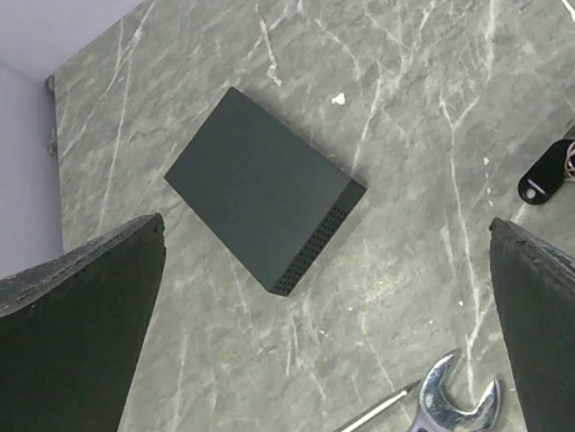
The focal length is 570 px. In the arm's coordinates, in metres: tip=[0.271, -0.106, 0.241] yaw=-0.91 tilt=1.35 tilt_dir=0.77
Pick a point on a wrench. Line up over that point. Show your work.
Wrench: at (447, 427)
Going straight down, the gripper lands at: (506, 339)
Offset right in the image ≈ -0.037 m
Offset up in the image ≈ -0.048 m
Image right, in the arm's axes = (cos(yaw), sin(yaw)) = (cos(-0.91), sin(-0.91)) = (0.614, -0.790)
Image up, in the arm's axes = (-sin(yaw), cos(yaw)) = (0.790, 0.614)
Move = offset right * image right + offset up * image up = -0.037 * (0.614, -0.790) + (-0.048) * (0.790, 0.614) = (-0.061, 0.000) m
Goal = tip + move = (0.271, -0.106) + (-0.061, 0.000) = (0.210, -0.106) m
Distance to move = sqrt((-0.061)^2 + 0.000^2) = 0.061 m
Lined up before moving (within 0.02 m)? 0.061 >= 0.02, so no
